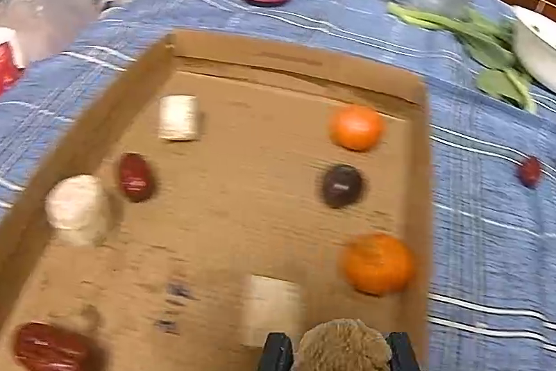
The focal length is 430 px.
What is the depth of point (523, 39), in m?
0.401
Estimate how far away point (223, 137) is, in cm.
27.4
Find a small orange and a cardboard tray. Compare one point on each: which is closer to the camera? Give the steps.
Small orange: pixel (357, 127), depth ≈ 27.3 cm
Cardboard tray: pixel (237, 205), depth ≈ 24.0 cm
Comparison: 24.0 < 27.3
Closer to the camera: cardboard tray
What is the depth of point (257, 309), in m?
0.171
